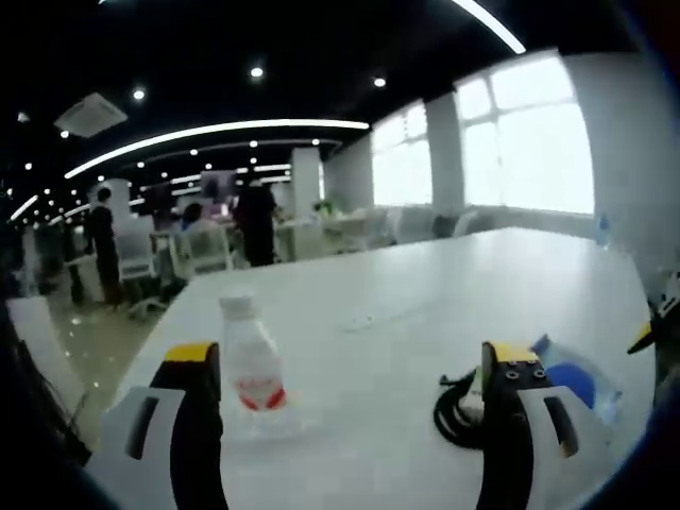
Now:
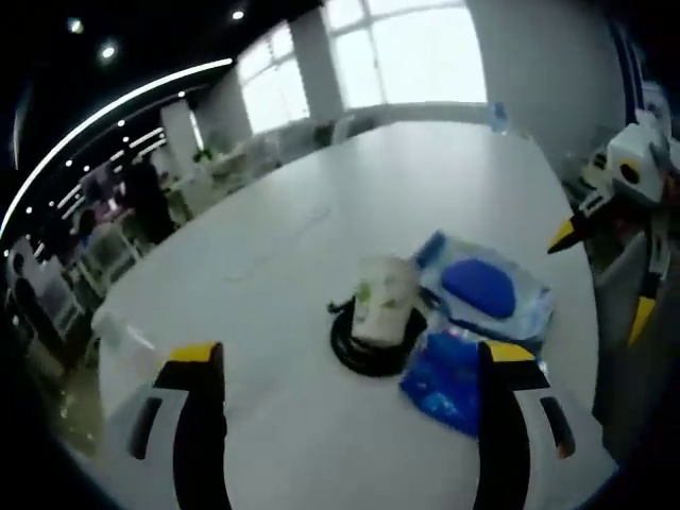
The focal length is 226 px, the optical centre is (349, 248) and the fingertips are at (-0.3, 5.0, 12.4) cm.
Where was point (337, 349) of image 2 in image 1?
[437, 419]
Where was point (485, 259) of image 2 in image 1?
[578, 364]
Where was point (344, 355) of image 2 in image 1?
[443, 425]
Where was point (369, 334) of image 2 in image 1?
[476, 406]
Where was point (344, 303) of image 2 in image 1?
[459, 379]
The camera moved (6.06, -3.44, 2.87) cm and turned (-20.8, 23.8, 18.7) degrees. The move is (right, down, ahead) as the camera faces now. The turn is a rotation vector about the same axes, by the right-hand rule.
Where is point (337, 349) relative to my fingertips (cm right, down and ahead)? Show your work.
Match in image 1: (437, 419)
Lens distortion: too large to triangulate
Estimated depth ≈ 23.0 cm
Right of the camera ≈ -1.3 cm
Down from the camera ≈ 10.9 cm
Offset = (right, down, depth) − fingertips = (-1.3, 10.9, 23.0) − (-0.3, 5.0, 12.4) = (-1.0, 5.9, 10.6) cm
Is that point where the fingertips would close? no
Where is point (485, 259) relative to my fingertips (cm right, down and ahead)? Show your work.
Match in image 1: (578, 364)
Lens distortion: too large to triangulate
Estimated depth ≈ 28.2 cm
Right of the camera ≈ 19.4 cm
Down from the camera ≈ 1.6 cm
Offset = (right, down, depth) − fingertips = (19.4, 1.6, 28.2) − (-0.3, 5.0, 12.4) = (19.7, -3.4, 15.8) cm
Is that point where the fingertips would close? no
